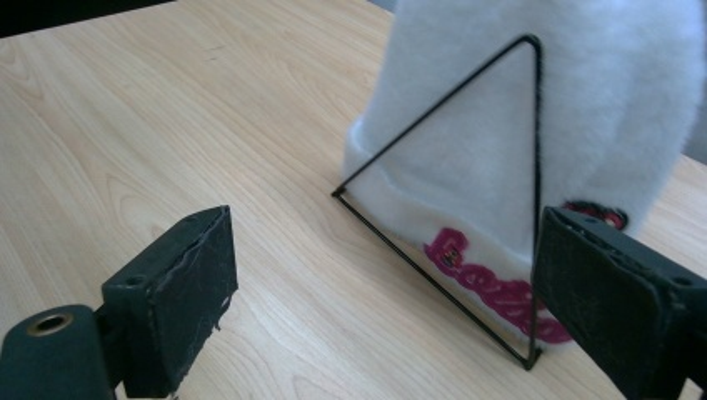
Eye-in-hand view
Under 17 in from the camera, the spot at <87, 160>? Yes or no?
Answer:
yes
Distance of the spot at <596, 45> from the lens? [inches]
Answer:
~6.2 in
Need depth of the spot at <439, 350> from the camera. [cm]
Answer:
~23.5 cm
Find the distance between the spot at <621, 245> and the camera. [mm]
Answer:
~71 mm
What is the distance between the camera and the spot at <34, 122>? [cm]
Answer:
~32.9 cm
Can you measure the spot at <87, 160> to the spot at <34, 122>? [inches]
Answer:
~3.1 in
